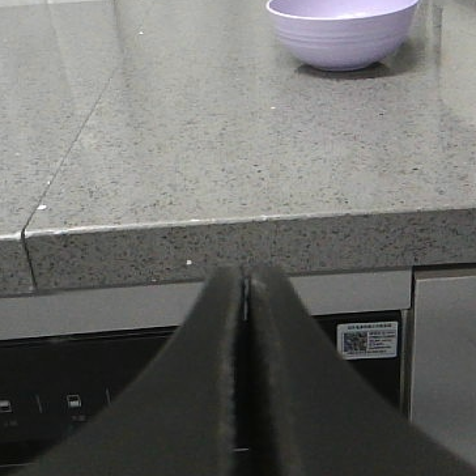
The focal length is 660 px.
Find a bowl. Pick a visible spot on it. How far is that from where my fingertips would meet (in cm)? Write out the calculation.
Where the fingertips would meet: at (247, 317), depth ≈ 12.0 cm
Bowl: at (336, 28), depth ≈ 53.5 cm
Ahead = object depth − fingertip depth = 53.5 − 12.0 = 41.5 cm
Right of the fingertips ≈ 7.3 cm
Down from the fingertips ≈ -13.2 cm
Distance = √(ahead² + right² + down²) = √(41.5² + 7.3² + (-13.2)²) = 44.2 cm
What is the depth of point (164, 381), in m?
0.080
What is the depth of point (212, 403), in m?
0.075
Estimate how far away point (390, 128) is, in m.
0.472
